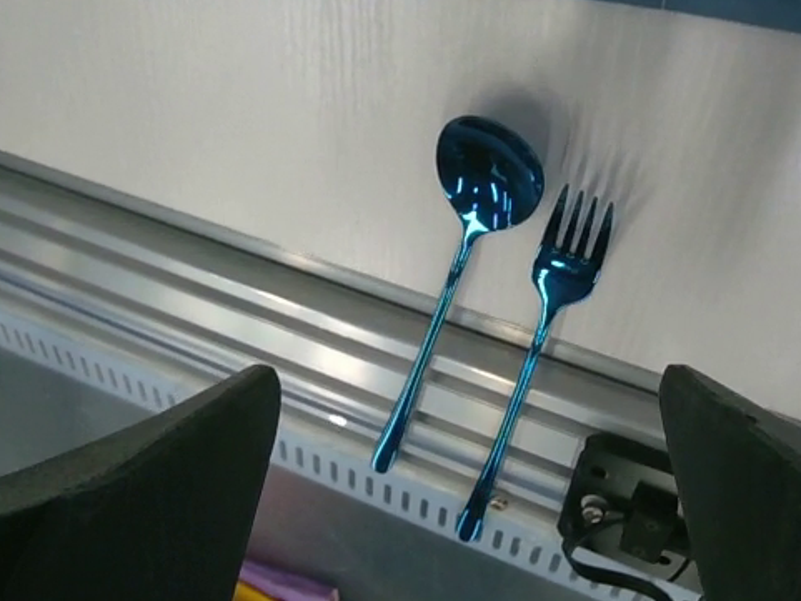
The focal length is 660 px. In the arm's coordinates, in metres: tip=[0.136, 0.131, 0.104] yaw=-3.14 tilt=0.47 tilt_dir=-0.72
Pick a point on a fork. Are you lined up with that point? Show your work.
Fork: at (563, 268)
Going straight down, the gripper lands at: (570, 203)
Offset right in the image ≈ 0.000 m
Offset up in the image ≈ -0.026 m
Image right, in the arm's axes = (cos(yaw), sin(yaw)) = (cos(-3.14), sin(-3.14)) = (-1.000, -0.002)
Image up, in the arm's axes = (-sin(yaw), cos(yaw)) = (0.002, -1.000)
Move = offset right * image right + offset up * image up = 0.000 * (-1.000, -0.002) + (-0.026) * (0.002, -1.000) = (0.000, 0.026) m
Goal = tip + move = (0.136, 0.131) + (0.000, 0.026) = (0.136, 0.157) m
Length of the move = sqrt(0.000^2 + 0.026^2) = 0.026 m
Lined up (within 0.02 m)? 0.026 >= 0.02, so no
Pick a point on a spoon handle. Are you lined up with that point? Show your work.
Spoon handle: at (387, 451)
Going straight down, the gripper lands at: (570, 203)
Offset right in the image ≈ -0.079 m
Offset up in the image ≈ -0.149 m
Image right, in the arm's axes = (cos(yaw), sin(yaw)) = (cos(-3.14), sin(-3.14)) = (-1.000, -0.002)
Image up, in the arm's axes = (-sin(yaw), cos(yaw)) = (0.002, -1.000)
Move = offset right * image right + offset up * image up = -0.079 * (-1.000, -0.002) + (-0.149) * (0.002, -1.000) = (0.079, 0.149) m
Goal = tip + move = (0.136, 0.131) + (0.079, 0.149) = (0.215, 0.280) m
Length of the move = sqrt(0.079^2 + 0.149^2) = 0.169 m
Lined up (within 0.02 m)? 0.169 >= 0.02, so no
